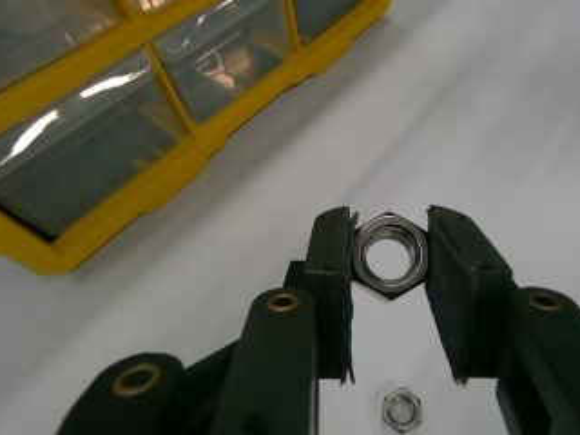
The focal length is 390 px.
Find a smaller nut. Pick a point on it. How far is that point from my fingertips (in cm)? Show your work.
Where the fingertips would meet: pixel (382, 243), depth ≈ 11.4 cm
Smaller nut: pixel (399, 397), depth ≈ 22.3 cm
Ahead = object depth - fingertip depth = 22.3 - 11.4 = 10.9 cm
Right of the fingertips ≈ 1.9 cm
Down from the fingertips ≈ 9.5 cm
Straight-line distance = √(ahead² + right² + down²) = √(10.9² + 1.9² + 9.5²) = 14.6 cm
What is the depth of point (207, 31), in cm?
25.6
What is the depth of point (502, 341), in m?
0.066
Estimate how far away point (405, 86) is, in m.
0.362
